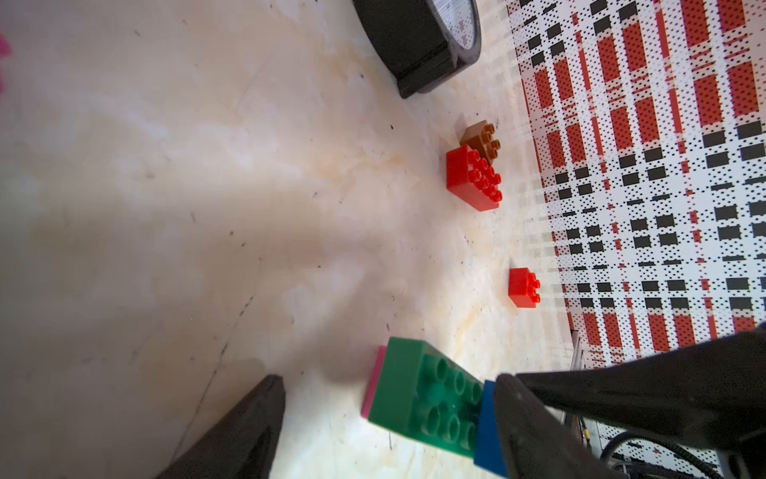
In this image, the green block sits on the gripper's right.
